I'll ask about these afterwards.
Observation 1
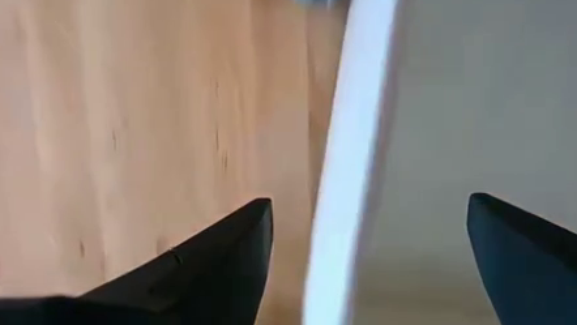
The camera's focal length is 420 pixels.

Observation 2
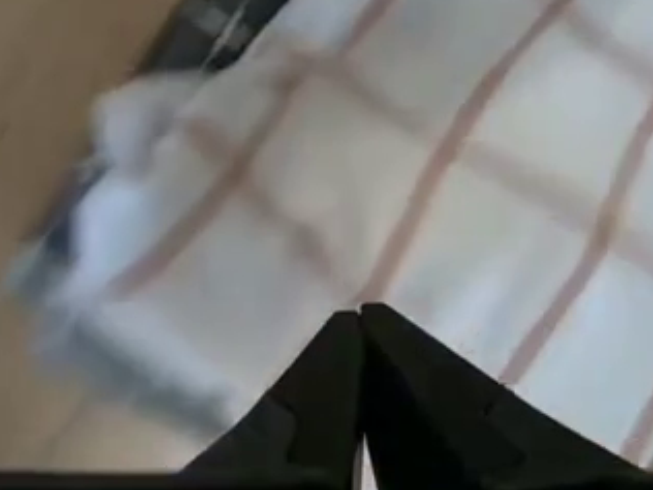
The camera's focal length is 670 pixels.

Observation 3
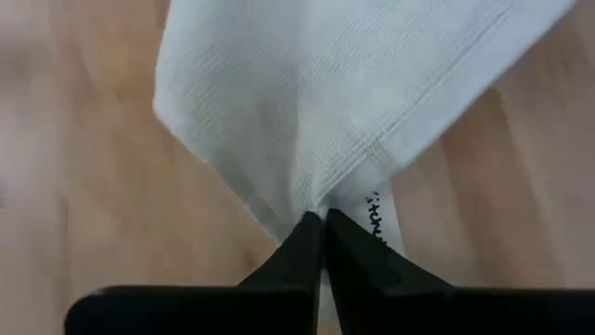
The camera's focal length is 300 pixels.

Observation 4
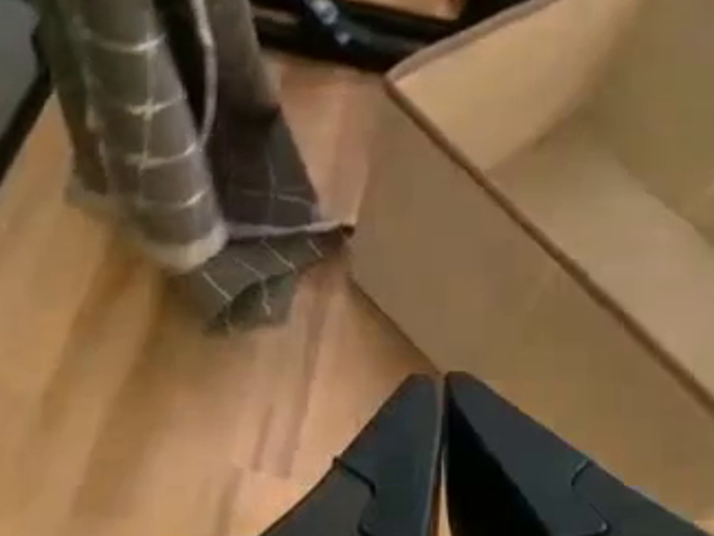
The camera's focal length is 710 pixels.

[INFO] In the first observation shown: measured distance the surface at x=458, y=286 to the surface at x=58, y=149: 35.0 cm
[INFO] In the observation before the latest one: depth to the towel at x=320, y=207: 10.0 cm
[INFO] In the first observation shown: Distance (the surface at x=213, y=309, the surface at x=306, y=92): 27.9 cm
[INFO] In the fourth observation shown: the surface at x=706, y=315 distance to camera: 58.8 cm
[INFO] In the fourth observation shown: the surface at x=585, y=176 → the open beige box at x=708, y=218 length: 11.3 cm
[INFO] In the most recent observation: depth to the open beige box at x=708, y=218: 61.8 cm
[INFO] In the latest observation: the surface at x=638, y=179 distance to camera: 65.7 cm
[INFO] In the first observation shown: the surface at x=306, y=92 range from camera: 33.4 cm
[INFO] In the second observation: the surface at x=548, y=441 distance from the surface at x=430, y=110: 18.7 cm
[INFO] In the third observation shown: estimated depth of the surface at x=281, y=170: 10.3 cm
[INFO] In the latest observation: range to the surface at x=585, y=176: 65.0 cm
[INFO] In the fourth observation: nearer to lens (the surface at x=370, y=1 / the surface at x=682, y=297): the surface at x=682, y=297
